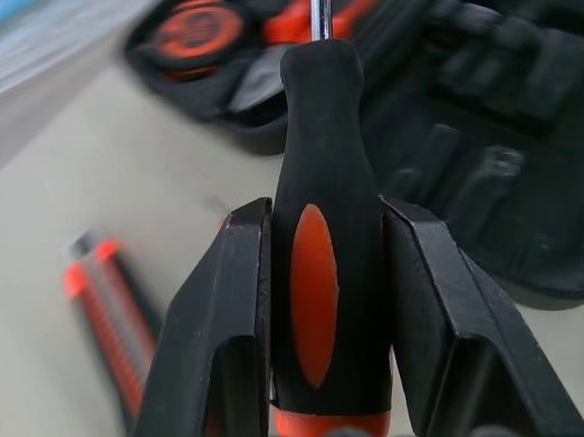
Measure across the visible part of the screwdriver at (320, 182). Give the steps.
Actual span ≈ 1.8 cm
Edges: (279, 184), (375, 181)
Apparent span = √((375 - 279)² + (184 - 181)²) = 96 px
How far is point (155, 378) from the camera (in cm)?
5.6
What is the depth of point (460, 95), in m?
0.208
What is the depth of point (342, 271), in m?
0.074
